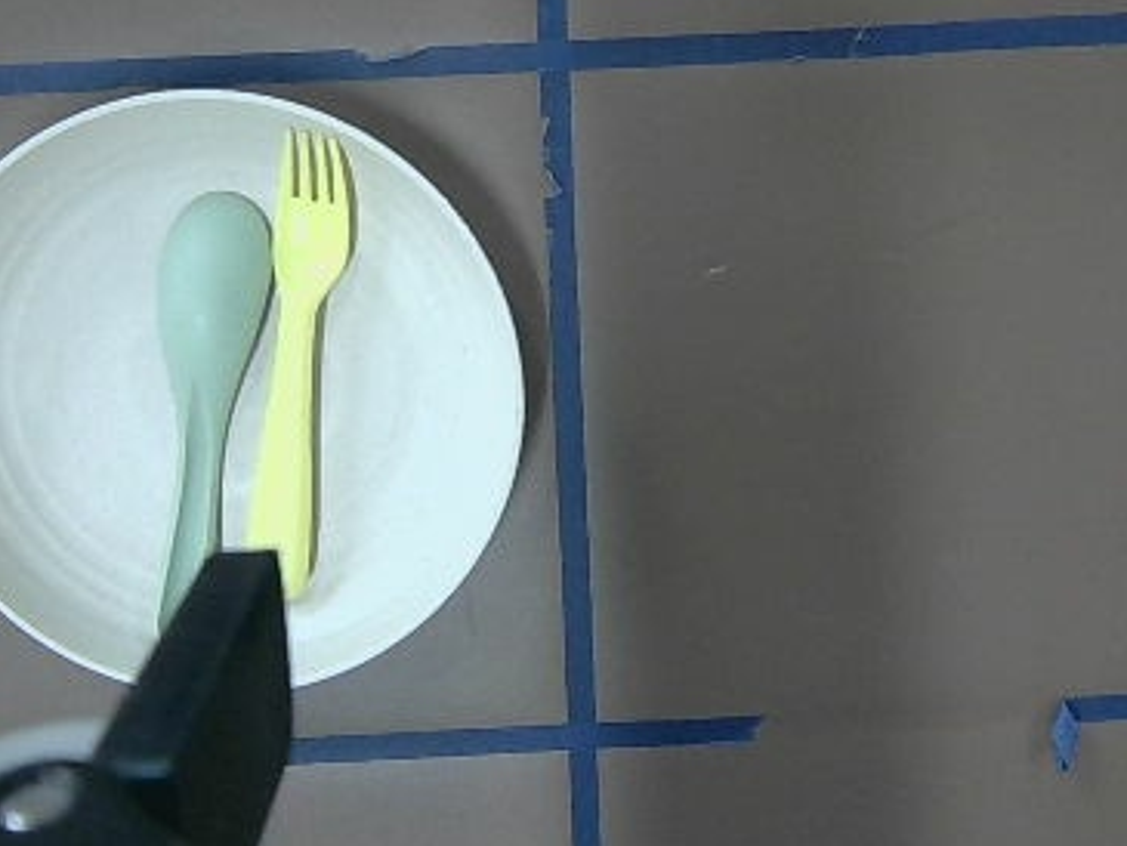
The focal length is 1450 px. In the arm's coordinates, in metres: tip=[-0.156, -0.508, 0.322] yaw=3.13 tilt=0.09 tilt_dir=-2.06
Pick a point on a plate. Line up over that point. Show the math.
Plate: pixel (35, 387)
Going straight down, the gripper lands at: (629, 231)
Gap right in the picture ~ -0.196 m
Gap up in the picture ~ -0.047 m
Picture right, in the arm's axes = (cos(yaw), sin(yaw)) = (cos(3.13), sin(3.13)) = (-1.000, 0.012)
Picture up, in the arm's axes = (-sin(yaw), cos(yaw)) = (-0.012, -1.000)
Move = gap right * picture right + gap up * picture up = -0.196 * (-1.000, 0.012) + (-0.047) * (-0.012, -1.000) = (0.197, 0.045) m
Goal = tip + move = (-0.156, -0.508) + (0.197, 0.045) = (0.041, -0.463) m
Length of the move = sqrt(0.197**2 + 0.045**2) = 0.202 m
Lined up before moving (within 0.02 m)? 0.202 >= 0.02, so no
